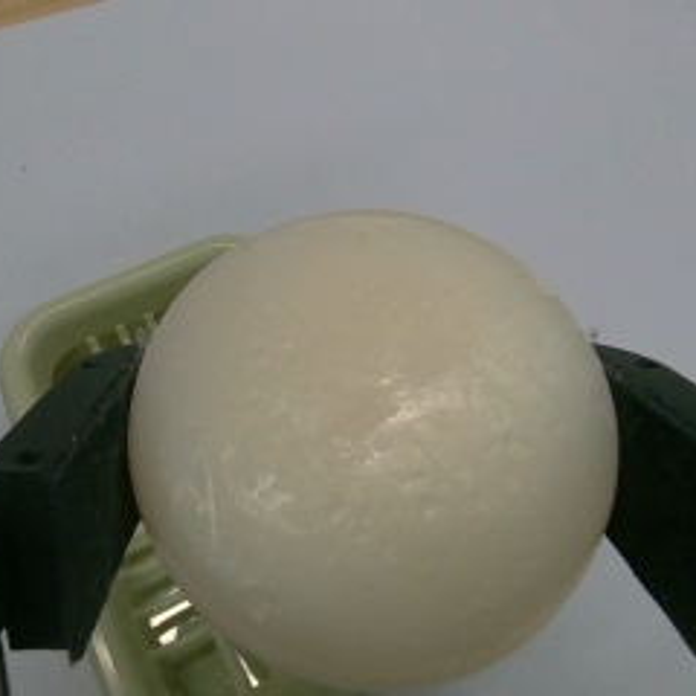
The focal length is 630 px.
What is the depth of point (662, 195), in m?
0.232
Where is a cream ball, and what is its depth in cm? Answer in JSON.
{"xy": [375, 427], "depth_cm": 7.0}
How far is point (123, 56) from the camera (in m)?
0.269
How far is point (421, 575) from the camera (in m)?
0.066
